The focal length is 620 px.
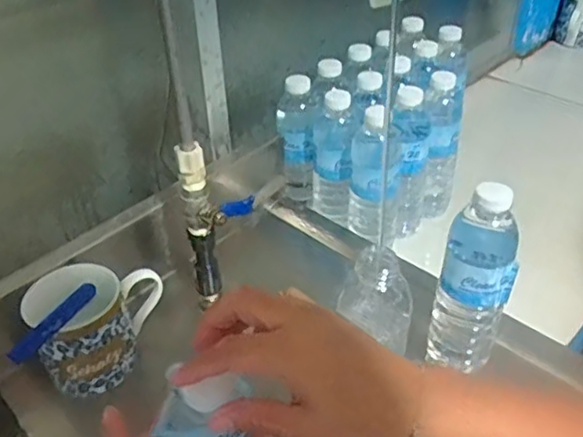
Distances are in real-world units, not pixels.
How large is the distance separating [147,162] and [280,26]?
24.4 centimetres

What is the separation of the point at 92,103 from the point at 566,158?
88.9 cm

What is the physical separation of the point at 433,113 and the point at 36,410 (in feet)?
1.93

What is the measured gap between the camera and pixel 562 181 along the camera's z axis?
1.22 metres

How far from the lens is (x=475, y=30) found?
130.0cm

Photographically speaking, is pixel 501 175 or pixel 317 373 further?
pixel 501 175

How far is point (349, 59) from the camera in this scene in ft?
2.74

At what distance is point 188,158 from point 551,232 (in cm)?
98.9

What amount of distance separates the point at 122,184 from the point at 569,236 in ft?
3.24

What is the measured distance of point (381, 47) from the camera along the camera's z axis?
0.87m

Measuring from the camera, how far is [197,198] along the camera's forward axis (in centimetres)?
61.7

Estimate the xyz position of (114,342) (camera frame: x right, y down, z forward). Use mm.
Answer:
(-169, 118, 591)

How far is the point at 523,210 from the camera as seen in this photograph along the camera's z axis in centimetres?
130.5

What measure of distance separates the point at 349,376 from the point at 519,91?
97.8 cm

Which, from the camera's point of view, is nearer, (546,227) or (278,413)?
(278,413)

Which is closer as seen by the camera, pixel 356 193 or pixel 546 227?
pixel 356 193

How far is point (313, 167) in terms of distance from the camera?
2.655 ft

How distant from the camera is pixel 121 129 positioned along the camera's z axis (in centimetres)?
70.6

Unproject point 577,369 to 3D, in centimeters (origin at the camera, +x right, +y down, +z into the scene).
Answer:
(29.2, 15.4, 63.2)

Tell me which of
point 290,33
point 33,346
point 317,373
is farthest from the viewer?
point 290,33

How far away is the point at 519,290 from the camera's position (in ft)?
4.79

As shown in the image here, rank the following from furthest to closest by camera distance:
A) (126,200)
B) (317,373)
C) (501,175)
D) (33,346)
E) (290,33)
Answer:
(501,175), (290,33), (126,200), (33,346), (317,373)

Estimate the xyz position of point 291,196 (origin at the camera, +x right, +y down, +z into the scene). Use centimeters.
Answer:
(-0.1, -3.1, 85.2)
